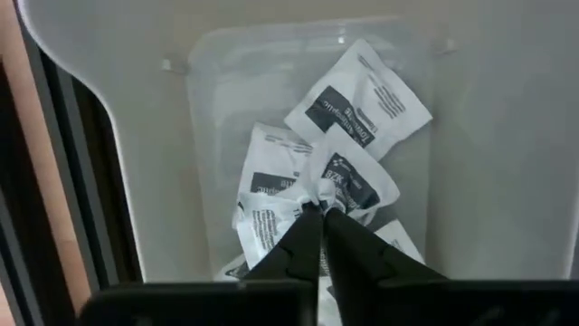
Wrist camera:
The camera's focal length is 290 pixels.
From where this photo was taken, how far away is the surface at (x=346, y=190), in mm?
128 mm
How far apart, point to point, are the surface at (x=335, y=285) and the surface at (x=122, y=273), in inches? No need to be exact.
5 in
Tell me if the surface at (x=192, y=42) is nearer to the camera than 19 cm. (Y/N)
Y
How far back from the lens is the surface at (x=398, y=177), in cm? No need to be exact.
15 cm
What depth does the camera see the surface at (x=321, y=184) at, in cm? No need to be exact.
12 cm
